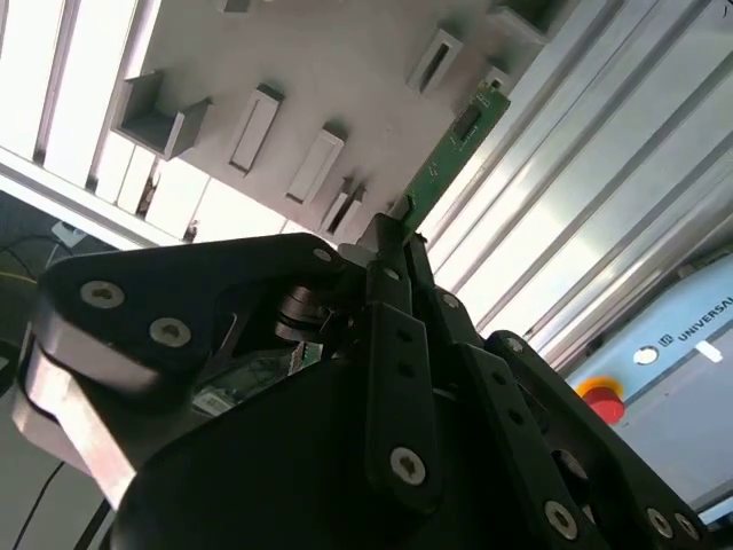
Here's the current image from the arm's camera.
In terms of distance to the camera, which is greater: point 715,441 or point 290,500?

Point 715,441

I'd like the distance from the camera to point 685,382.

Approximately 13.9 inches

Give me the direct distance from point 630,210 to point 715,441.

Approximately 9.0 inches

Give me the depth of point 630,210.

Approximately 12.5 inches

